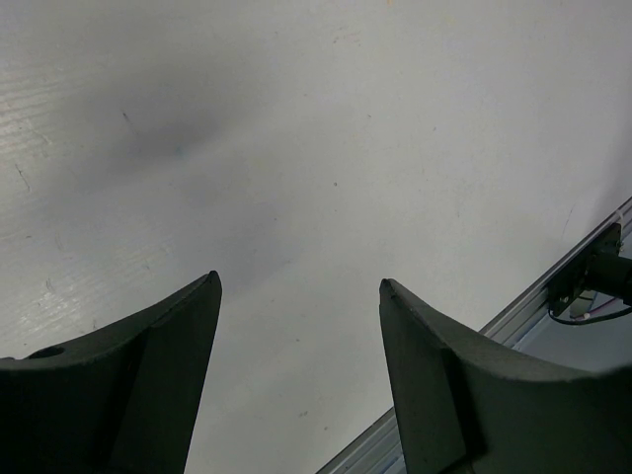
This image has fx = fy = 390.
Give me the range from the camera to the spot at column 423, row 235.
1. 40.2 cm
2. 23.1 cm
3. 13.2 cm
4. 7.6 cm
1. 40.2 cm
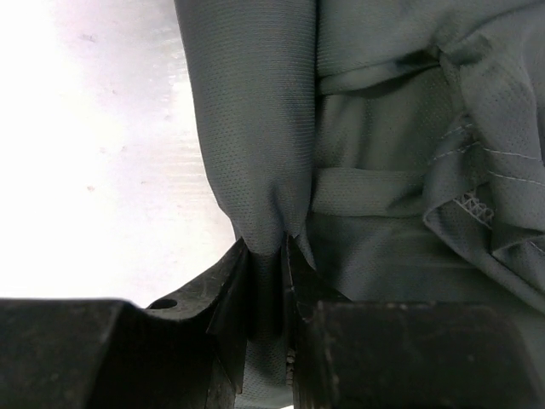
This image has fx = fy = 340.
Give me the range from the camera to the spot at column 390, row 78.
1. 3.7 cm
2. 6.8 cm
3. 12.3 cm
3. 12.3 cm
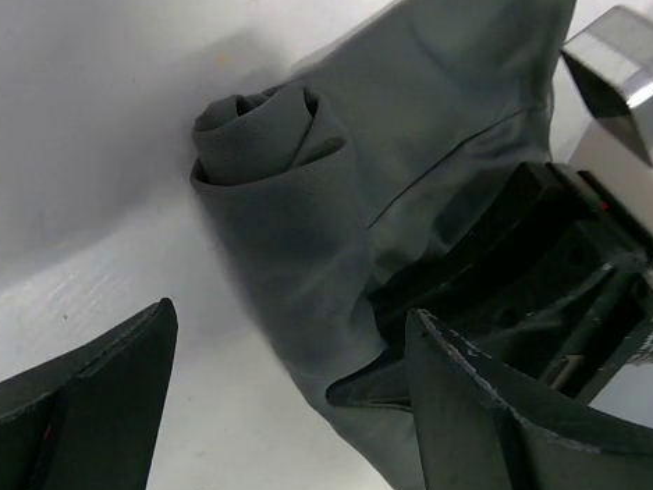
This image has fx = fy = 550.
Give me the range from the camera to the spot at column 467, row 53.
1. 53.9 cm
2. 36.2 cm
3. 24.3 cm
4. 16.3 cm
3. 24.3 cm
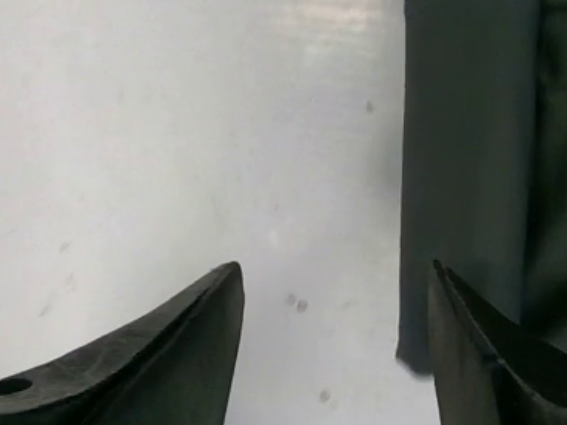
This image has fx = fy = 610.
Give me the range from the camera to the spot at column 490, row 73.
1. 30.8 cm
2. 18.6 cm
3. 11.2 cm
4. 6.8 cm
2. 18.6 cm
